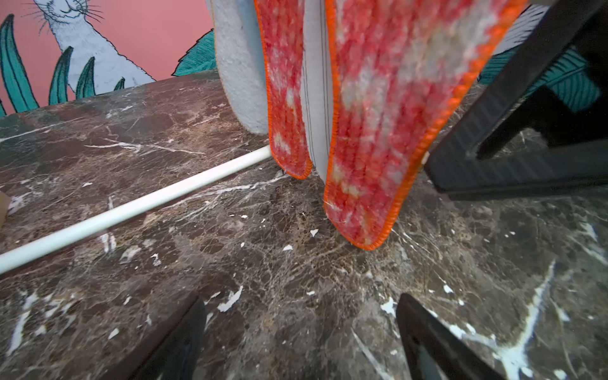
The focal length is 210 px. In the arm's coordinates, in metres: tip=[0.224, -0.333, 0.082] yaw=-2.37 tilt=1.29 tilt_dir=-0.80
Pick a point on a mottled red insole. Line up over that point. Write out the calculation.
Mottled red insole: at (279, 13)
Going straight down, the gripper lands at: (296, 345)
Offset right in the image ≈ -0.013 m
Offset up in the image ≈ 0.137 m
Image right, in the arm's axes = (cos(yaw), sin(yaw)) = (cos(-2.37), sin(-2.37)) = (-0.717, -0.697)
Image up, in the arm's axes = (-sin(yaw), cos(yaw)) = (0.697, -0.717)
Move = offset right * image right + offset up * image up = -0.013 * (-0.717, -0.697) + 0.137 * (0.697, -0.717) = (0.105, -0.089) m
Target = tip + move = (0.224, -0.333) + (0.105, -0.089) = (0.329, -0.422) m
Distance to move = sqrt(0.105^2 + (-0.089)^2) = 0.138 m
Lined up before moving (within 0.02 m)? 0.138 >= 0.02, so no
